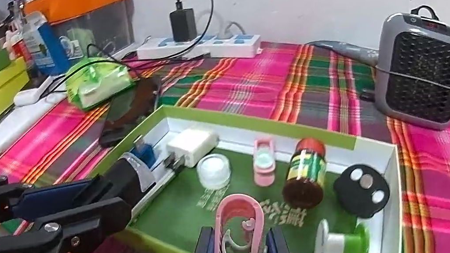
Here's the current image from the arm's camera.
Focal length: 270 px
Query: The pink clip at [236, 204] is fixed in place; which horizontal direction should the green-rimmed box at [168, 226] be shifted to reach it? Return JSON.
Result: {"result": "right"}
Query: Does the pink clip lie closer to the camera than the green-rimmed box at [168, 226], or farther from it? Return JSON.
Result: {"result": "closer"}
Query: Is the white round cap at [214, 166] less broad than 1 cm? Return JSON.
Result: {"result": false}
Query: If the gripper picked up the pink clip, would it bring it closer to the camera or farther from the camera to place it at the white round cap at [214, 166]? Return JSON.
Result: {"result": "farther"}
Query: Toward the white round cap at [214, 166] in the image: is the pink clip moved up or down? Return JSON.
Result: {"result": "up"}
